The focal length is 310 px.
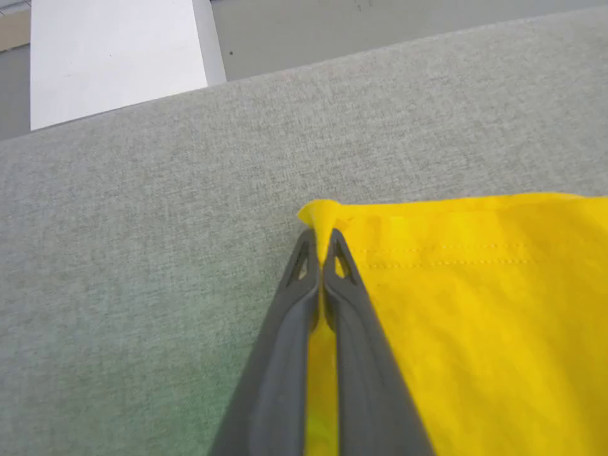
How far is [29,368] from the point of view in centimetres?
10.2

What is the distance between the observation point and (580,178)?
0.353 feet

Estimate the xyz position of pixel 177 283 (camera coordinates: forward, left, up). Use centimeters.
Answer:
(10.6, 4.3, -1.9)

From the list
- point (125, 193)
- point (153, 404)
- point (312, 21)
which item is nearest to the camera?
point (153, 404)

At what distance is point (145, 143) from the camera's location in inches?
4.94

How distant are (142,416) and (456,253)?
0.380 feet

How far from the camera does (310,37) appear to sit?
0.563 meters

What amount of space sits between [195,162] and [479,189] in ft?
0.352

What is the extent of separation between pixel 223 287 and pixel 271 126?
65mm

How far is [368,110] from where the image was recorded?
123 millimetres

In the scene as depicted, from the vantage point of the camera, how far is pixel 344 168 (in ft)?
0.376

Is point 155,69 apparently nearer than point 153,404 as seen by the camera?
No

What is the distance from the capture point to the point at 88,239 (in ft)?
0.370

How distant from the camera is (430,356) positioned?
99 mm

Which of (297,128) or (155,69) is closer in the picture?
(297,128)

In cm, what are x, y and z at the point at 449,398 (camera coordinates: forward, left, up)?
(9.5, -4.5, -5.3)

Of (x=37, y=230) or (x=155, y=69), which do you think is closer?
(x=37, y=230)

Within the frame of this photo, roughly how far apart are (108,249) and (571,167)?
0.567 ft

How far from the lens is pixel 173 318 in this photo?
0.103 meters

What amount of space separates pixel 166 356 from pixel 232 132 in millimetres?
84

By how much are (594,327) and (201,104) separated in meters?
0.169

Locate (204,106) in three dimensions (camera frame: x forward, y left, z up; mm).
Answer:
(130, 42, 52)

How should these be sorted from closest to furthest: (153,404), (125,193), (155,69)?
(153,404)
(125,193)
(155,69)
